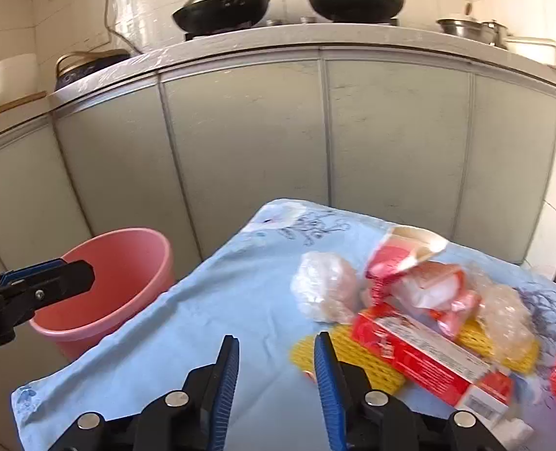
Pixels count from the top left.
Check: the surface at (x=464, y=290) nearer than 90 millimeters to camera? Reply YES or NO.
NO
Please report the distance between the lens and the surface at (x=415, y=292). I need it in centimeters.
Roughly 22.1 centimeters.
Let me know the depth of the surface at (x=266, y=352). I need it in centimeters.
The camera is 23.4 centimeters from the surface at (x=266, y=352).
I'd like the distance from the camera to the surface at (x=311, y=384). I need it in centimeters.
I'd say 20.3 centimeters.
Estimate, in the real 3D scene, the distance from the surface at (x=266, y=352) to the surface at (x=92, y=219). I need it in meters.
Around 0.879 meters, point to point.
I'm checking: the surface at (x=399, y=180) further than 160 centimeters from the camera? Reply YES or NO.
NO
